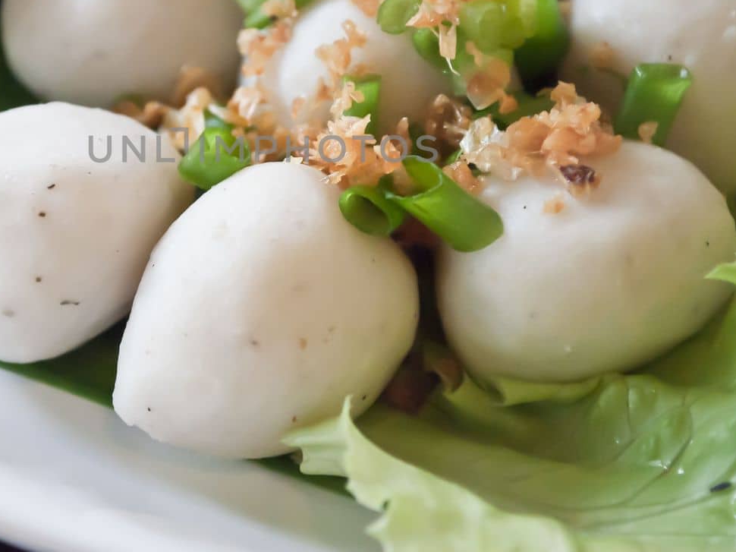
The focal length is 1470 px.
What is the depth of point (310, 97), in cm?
15.6
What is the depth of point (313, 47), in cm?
15.7
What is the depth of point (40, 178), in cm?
14.8
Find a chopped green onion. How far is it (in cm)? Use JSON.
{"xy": [448, 208], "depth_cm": 14.4}
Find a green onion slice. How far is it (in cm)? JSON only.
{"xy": [545, 28], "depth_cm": 15.6}
